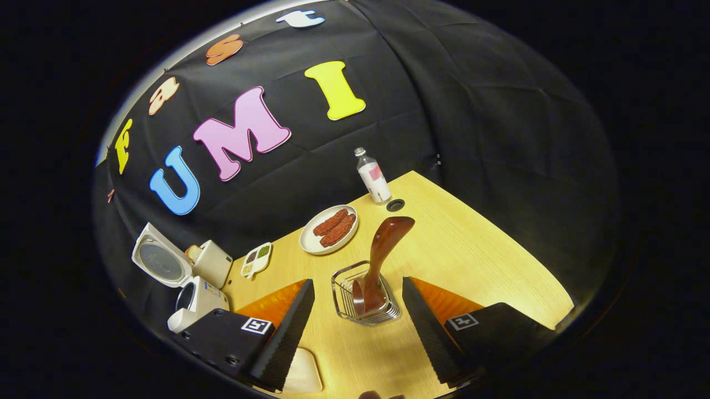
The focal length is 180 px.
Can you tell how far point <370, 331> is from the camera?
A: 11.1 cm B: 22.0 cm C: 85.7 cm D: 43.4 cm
B: 22.0 cm

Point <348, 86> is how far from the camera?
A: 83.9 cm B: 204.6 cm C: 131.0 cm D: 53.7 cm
D: 53.7 cm

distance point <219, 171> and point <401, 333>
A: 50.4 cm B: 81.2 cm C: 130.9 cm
B: 81.2 cm

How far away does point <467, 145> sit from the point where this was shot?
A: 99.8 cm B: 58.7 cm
B: 58.7 cm

